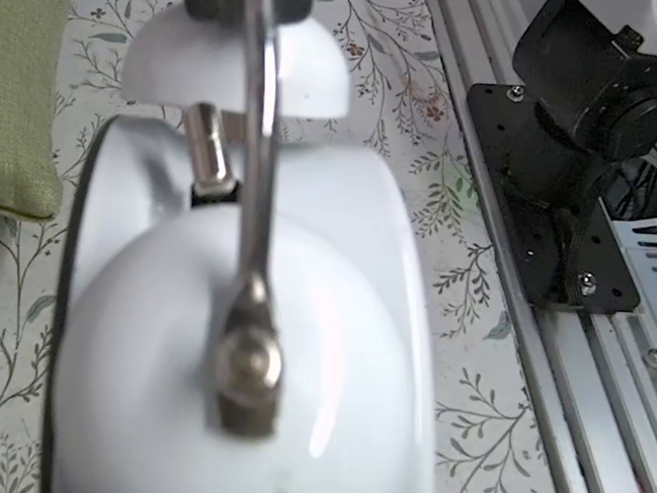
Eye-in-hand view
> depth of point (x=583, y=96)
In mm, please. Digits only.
449
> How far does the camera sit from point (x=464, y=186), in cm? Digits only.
53.6
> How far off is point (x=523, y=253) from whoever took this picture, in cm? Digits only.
49.4
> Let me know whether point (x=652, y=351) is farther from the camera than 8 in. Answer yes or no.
yes
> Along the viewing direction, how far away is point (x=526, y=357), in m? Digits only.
0.464
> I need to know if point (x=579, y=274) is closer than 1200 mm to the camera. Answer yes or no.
yes
